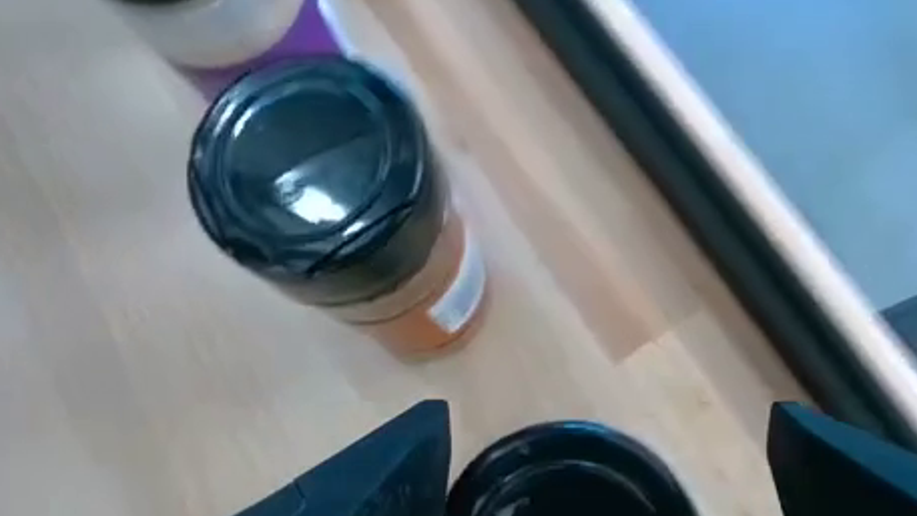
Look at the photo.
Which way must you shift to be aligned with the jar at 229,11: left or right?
left
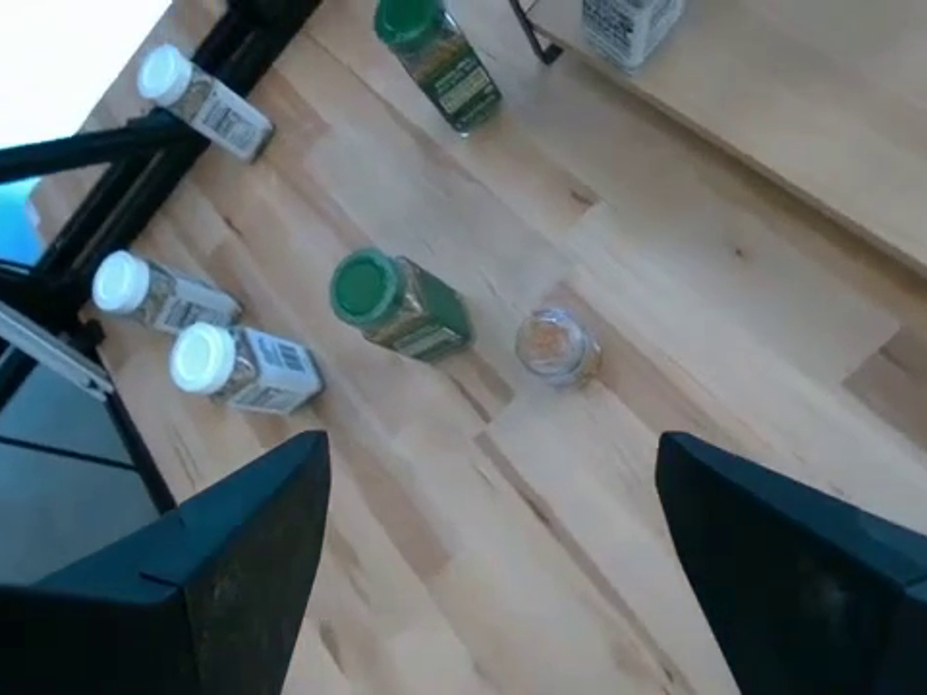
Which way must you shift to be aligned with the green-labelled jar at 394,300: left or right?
left
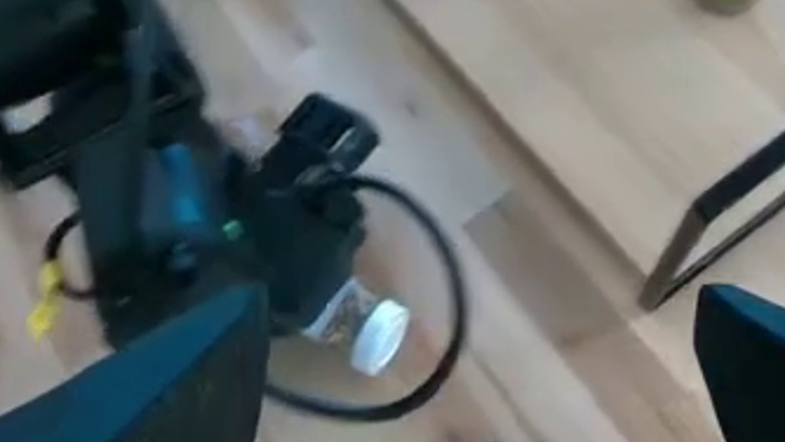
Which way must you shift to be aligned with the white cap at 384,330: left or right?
left
